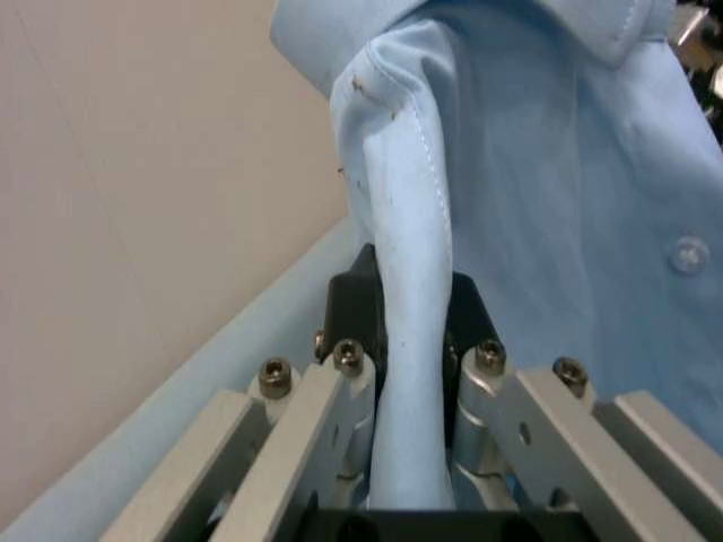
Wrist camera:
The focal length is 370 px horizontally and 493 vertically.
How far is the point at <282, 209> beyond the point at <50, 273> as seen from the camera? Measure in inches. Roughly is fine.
11 in.
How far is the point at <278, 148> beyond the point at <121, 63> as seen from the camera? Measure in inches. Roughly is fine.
8 in.
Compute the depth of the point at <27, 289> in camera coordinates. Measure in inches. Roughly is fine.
18 in.
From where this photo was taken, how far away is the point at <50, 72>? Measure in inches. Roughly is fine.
18 in.
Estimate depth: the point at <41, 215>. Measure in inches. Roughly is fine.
18 in.
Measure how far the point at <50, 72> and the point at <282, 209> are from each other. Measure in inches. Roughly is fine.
15 in.
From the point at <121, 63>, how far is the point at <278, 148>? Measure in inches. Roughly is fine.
11 in.
